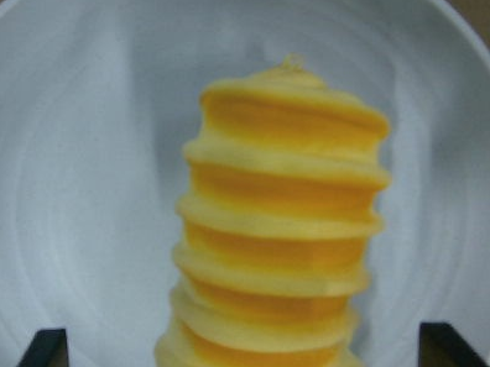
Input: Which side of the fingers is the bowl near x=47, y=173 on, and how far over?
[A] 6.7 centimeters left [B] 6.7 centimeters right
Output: A
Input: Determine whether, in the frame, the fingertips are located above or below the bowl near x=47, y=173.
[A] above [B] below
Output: B
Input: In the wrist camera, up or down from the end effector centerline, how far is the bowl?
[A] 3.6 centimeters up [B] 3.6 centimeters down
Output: A
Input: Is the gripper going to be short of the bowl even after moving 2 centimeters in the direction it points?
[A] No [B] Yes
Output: B
